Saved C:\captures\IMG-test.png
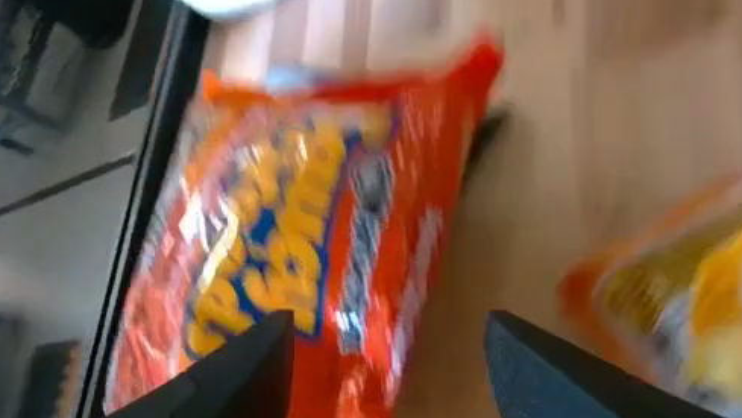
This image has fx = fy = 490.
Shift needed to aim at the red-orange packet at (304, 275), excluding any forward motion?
left by 2.3 cm; up by 0.6 cm
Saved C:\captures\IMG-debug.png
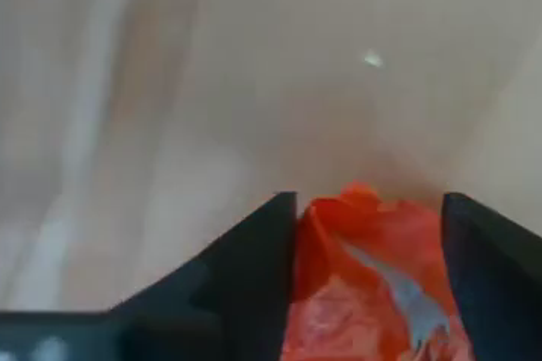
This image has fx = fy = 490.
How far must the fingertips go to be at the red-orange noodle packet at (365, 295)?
1.7 cm
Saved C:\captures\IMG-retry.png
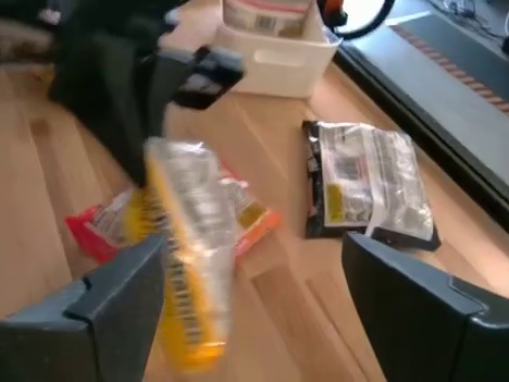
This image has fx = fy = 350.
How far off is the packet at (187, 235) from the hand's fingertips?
6.6 cm
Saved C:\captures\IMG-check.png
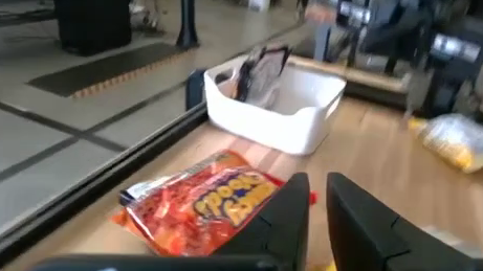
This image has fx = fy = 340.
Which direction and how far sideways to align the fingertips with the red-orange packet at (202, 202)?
left by 8.6 cm
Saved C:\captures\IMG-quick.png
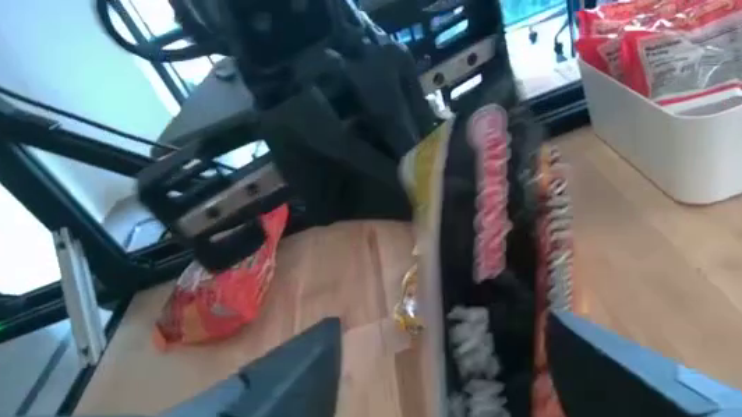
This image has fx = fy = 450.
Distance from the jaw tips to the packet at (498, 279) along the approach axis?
1.9 cm
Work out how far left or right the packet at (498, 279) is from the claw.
right by 1.6 cm
